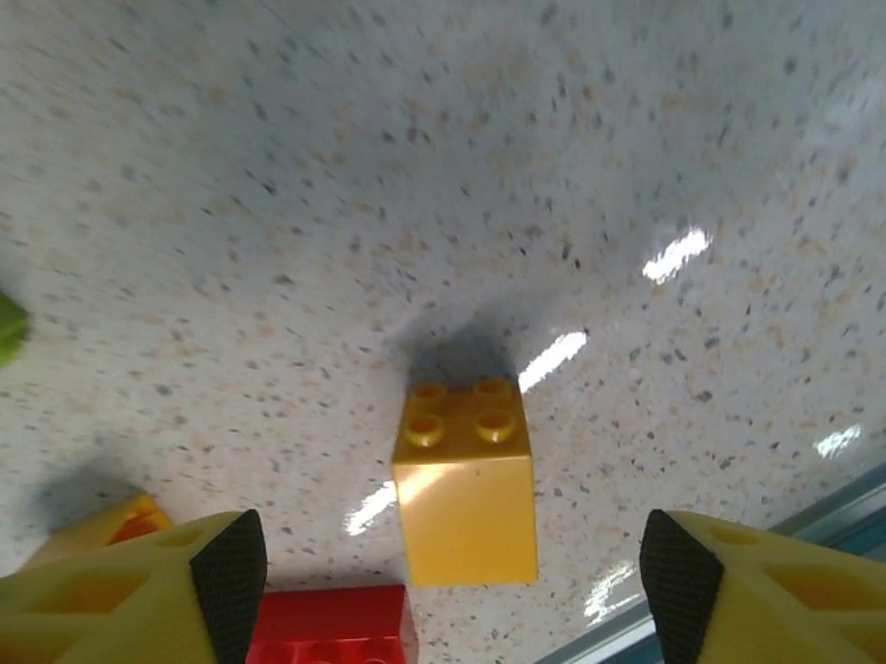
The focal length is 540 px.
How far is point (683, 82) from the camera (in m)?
0.117
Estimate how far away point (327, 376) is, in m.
0.148
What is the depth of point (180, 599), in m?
0.066
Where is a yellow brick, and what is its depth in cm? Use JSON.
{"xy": [467, 484], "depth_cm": 12.2}
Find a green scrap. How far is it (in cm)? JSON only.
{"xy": [7, 325], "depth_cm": 14.1}
